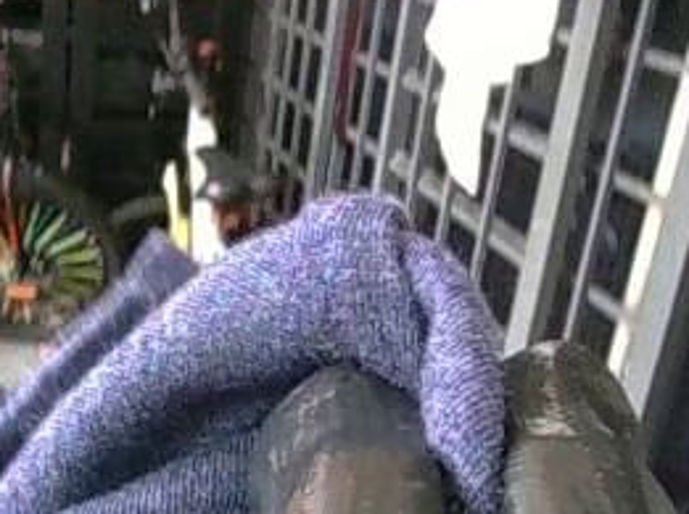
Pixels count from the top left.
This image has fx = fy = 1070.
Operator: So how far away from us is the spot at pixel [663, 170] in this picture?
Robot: 43.2 inches.
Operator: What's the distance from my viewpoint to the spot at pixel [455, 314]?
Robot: 3.7 inches.
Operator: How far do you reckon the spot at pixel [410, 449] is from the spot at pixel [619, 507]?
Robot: 0.7 inches.
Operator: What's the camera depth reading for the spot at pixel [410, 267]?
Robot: 4.0 inches.
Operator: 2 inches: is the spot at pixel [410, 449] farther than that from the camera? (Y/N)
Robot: Y.
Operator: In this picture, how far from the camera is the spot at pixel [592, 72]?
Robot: 44.7 inches.
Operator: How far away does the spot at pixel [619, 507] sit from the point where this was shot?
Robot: 2.7 inches.
